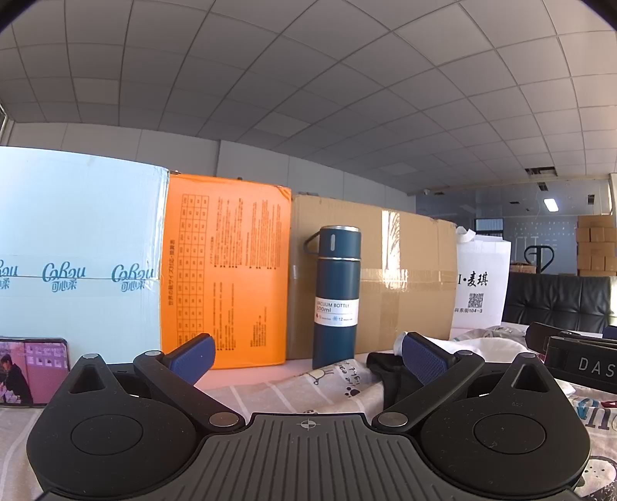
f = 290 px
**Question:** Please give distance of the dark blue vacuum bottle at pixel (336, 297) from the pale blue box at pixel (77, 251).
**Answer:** roughly 33.9 centimetres

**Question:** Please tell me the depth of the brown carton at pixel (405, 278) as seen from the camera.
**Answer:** roughly 54.9 centimetres

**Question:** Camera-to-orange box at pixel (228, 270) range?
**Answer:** roughly 40.4 centimetres

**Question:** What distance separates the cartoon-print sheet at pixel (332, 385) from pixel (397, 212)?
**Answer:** roughly 36.2 centimetres

